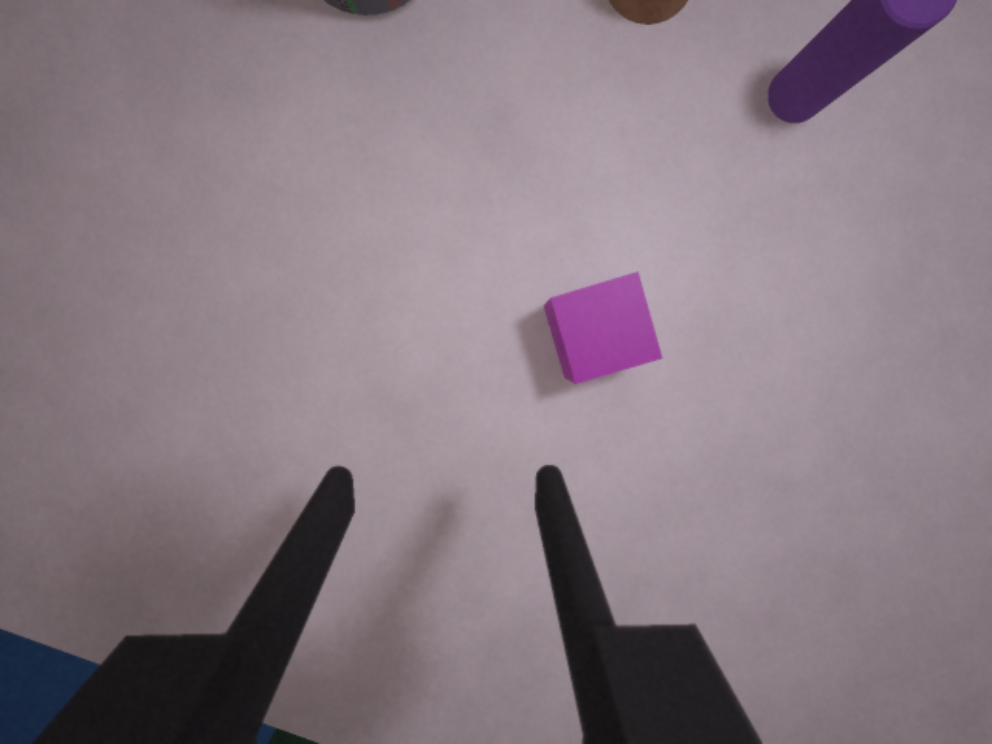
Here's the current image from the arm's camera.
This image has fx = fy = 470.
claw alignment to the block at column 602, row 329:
6.8 cm right, 4.0 cm up.
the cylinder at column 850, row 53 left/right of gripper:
Right.
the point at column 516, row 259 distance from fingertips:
14.2 cm.
